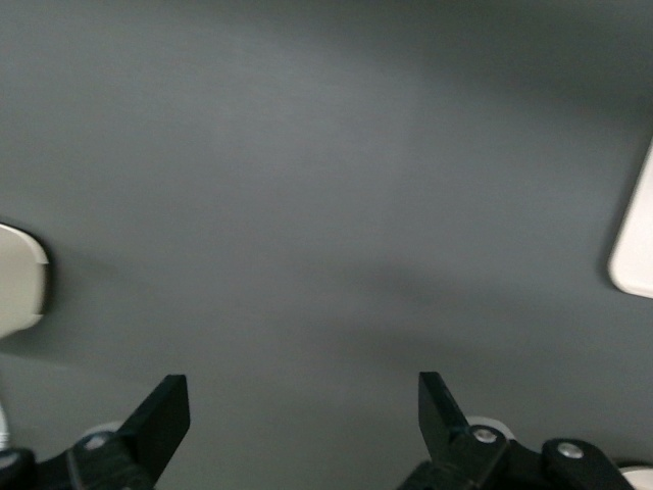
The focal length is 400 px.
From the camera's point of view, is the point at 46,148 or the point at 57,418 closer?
the point at 46,148

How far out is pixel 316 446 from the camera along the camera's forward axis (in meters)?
0.541

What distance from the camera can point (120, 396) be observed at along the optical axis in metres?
0.544

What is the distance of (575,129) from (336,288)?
1.084ft

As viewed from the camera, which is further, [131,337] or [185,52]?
[131,337]

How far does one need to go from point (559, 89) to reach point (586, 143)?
0.224 feet

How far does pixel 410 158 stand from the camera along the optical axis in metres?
0.459

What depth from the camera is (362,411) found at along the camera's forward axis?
1.726 feet

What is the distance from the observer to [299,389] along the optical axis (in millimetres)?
525

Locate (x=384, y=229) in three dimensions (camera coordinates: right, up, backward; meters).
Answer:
(0.065, 0.024, -0.477)

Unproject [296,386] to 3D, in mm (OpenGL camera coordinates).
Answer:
(-44, -182, -524)

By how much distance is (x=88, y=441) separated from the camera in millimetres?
107

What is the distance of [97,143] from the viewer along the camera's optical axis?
0.476 meters

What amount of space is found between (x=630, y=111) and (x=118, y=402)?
0.734 m

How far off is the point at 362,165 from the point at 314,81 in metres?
0.110

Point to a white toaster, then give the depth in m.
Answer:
(21, 281), 0.463 m

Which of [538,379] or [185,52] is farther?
[538,379]

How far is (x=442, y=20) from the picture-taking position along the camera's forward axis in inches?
16.87
